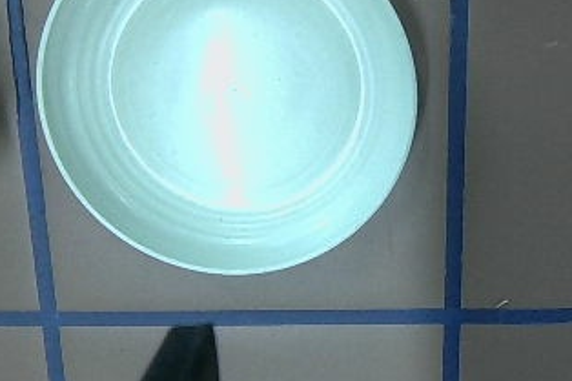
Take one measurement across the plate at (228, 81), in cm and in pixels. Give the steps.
Physical size: about 19.8 cm
Opposite edges: (39, 90), (416, 90)
Apparent size = 416 - 39 = 377 px
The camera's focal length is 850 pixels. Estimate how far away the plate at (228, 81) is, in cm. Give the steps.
Depth = focal length * physical size / apparent size = 850 * 19.8 / 377 = 44.6 cm
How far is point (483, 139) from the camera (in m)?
0.481
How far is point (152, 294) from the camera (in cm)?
50.2
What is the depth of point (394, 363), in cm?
51.7
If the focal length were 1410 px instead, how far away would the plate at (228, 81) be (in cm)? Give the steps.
Depth = focal length * physical size / apparent size = 1410 * 19.8 / 377 = 74.1 cm
